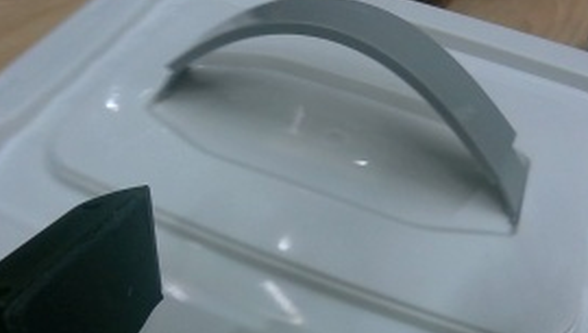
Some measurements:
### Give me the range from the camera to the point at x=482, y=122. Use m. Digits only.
0.134

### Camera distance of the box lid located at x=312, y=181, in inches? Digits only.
5.9

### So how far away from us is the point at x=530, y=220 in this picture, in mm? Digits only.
140

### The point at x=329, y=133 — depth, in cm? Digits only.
16.0

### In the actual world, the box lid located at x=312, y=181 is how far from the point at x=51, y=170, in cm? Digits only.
8.0

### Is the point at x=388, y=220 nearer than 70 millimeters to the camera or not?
No

